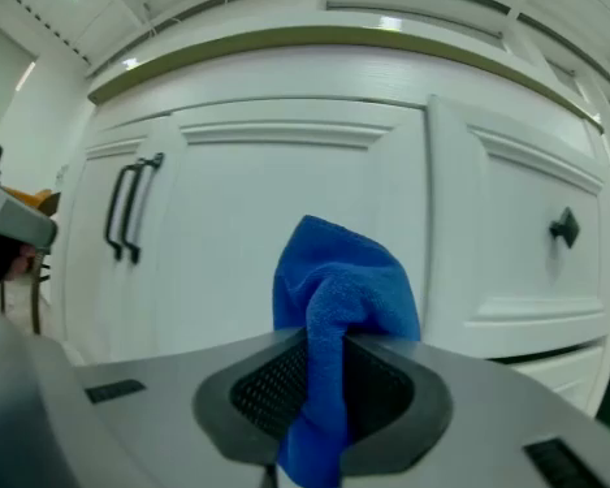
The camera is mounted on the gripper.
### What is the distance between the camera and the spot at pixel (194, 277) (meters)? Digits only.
0.172

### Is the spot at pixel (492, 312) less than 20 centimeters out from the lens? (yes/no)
Yes

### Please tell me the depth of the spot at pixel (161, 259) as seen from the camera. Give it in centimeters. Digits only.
18.1

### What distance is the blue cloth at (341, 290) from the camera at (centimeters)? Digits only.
9.9

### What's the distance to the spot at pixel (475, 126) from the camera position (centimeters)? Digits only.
11.5

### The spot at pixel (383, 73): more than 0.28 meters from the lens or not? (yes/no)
No

